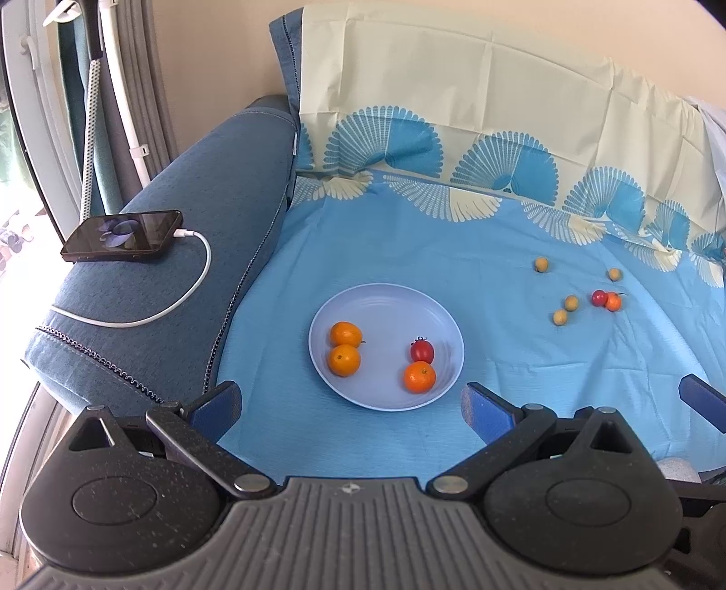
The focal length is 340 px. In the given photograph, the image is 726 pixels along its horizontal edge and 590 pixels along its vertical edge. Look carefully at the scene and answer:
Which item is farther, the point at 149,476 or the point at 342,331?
the point at 342,331

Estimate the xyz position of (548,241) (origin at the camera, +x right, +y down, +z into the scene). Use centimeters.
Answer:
(39.9, -12.9, 60.3)

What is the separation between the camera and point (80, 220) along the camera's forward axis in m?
0.545

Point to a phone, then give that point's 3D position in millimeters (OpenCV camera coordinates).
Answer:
(123, 236), at (-252, -74, 303)

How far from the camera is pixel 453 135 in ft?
2.031

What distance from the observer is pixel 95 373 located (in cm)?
21.9

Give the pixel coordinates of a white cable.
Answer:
(200, 282)

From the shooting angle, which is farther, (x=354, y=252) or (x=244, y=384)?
(x=354, y=252)

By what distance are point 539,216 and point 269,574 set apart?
0.772 metres

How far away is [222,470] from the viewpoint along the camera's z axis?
6.4cm

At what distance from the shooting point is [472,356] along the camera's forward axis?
0.424 m

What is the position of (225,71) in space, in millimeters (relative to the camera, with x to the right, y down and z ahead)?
(-348, -632, 712)

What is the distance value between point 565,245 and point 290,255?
545 mm

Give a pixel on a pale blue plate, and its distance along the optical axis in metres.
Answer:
[386,309], 0.462 metres

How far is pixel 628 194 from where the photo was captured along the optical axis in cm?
60.1

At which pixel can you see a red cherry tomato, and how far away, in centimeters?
[422, 351], 40.0 centimeters

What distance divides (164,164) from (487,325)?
0.967 metres

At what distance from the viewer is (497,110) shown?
1.894 feet

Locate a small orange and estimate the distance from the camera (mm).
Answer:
(614, 302), 476 mm

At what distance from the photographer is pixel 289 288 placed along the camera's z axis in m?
0.478

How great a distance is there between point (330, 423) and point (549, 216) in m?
0.631
